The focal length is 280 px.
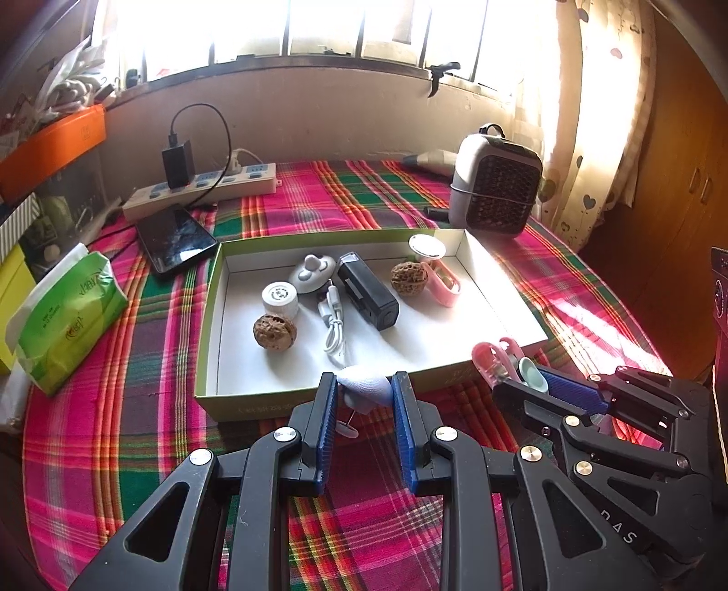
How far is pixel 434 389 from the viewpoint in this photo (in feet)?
0.60

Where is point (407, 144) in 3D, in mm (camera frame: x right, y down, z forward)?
(97, -362, 534)

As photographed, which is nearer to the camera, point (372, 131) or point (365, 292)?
point (365, 292)

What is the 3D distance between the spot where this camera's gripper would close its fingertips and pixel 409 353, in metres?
0.08

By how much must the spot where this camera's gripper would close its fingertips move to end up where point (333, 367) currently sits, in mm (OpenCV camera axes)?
(-20, 5, 58)

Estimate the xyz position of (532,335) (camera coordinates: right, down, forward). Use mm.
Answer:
(135, 21, 195)

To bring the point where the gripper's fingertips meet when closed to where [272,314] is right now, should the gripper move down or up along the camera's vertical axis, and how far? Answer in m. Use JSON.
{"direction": "up", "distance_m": 0.031}

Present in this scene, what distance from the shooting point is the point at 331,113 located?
0.45 meters

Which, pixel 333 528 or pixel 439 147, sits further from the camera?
pixel 439 147

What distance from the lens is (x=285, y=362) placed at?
186 millimetres

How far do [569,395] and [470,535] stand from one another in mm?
113

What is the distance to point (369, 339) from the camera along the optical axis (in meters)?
0.21

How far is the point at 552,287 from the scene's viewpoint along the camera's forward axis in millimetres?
288

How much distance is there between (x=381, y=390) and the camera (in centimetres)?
10.7

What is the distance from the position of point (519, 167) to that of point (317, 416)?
0.33 meters

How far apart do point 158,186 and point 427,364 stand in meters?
0.47

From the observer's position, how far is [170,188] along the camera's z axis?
12.66 inches

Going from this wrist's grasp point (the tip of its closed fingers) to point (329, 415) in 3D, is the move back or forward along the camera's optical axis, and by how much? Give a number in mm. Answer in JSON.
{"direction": "back", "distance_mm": 40}

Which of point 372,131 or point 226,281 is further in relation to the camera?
point 372,131

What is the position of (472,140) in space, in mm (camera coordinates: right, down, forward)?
(123, -191, 257)

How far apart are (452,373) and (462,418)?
36 millimetres

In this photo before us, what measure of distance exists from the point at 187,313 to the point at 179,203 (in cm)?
22.8

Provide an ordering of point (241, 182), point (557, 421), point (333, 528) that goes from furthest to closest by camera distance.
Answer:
1. point (241, 182)
2. point (333, 528)
3. point (557, 421)

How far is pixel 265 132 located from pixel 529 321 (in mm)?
526

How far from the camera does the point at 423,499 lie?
0.437 ft

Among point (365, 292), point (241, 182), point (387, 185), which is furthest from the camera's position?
point (387, 185)

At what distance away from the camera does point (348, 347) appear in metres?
0.20
